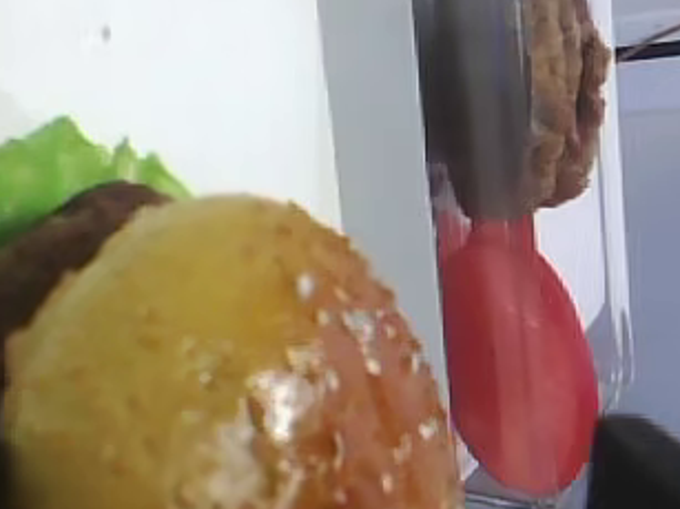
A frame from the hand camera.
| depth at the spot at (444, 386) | 31.1 centimetres |
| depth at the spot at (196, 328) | 10.5 centimetres |
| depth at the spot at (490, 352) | 32.7 centimetres |
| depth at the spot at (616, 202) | 45.6 centimetres |
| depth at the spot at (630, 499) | 10.8 centimetres |
